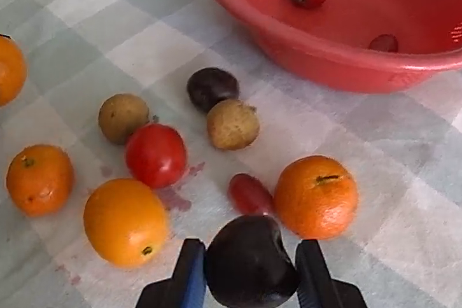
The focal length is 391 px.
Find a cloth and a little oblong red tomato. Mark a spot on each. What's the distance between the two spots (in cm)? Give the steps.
Cloth: at (438, 199), depth ≈ 19.2 cm
Little oblong red tomato: at (248, 195), depth ≈ 18.3 cm
Difference in the image plane ≈ 10.2 cm
Depth difference = 19.2 − 18.3 = 0.9 cm
Straight-line distance = √(difference in the image plane² + depth difference²) = √(10.2² + 0.9²) = 10.2 cm
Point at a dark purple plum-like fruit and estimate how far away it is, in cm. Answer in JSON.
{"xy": [251, 271], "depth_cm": 10.8}
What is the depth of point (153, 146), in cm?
18.4
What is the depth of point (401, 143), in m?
0.213
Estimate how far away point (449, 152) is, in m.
0.210
